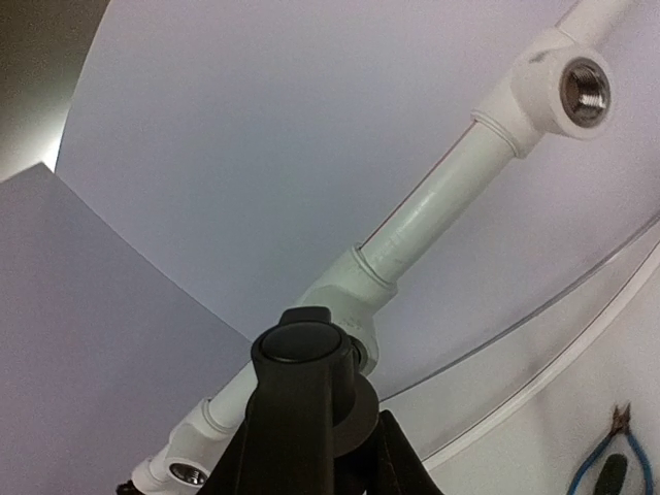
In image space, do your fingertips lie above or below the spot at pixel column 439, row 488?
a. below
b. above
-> b
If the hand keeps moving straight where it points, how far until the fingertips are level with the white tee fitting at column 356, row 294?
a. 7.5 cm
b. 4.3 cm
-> a
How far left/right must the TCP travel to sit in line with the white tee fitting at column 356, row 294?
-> 1.7 cm right.
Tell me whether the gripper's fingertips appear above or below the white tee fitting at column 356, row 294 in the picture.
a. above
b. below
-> b
